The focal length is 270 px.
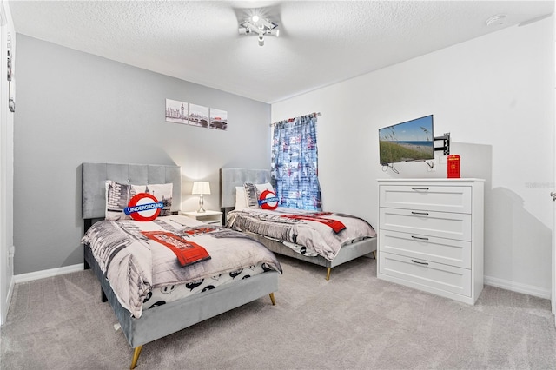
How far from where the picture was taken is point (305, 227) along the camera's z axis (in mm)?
3025

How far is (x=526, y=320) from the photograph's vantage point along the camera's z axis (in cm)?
205

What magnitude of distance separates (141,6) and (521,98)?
3.60 metres

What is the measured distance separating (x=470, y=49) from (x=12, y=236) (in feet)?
16.6

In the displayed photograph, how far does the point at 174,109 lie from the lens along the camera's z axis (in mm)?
3930

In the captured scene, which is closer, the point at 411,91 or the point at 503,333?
the point at 503,333

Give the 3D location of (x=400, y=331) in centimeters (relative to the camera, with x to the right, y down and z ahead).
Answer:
(86, 103, 190)

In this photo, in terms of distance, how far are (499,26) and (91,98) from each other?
175 inches

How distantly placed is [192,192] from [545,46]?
4264 mm

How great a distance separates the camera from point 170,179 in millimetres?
3762

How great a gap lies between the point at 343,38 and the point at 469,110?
1554 mm

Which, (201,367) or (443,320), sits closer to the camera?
(201,367)

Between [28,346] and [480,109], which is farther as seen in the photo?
[480,109]

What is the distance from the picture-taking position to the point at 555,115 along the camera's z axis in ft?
6.77

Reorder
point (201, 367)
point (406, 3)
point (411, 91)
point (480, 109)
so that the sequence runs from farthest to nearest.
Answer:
1. point (411, 91)
2. point (480, 109)
3. point (406, 3)
4. point (201, 367)

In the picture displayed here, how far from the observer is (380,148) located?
10.8 ft

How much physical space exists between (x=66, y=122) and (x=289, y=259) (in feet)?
10.2

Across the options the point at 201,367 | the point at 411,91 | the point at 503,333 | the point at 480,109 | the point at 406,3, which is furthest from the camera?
the point at 411,91

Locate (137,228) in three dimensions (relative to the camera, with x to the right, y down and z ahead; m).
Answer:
(-1.33, 0.42, 2.57)

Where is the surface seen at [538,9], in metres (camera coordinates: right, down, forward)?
(2.26, -1.53, 2.35)

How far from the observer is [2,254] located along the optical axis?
1.95 metres

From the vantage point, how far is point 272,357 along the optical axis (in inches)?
64.0

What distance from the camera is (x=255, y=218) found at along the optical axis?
12.2 feet
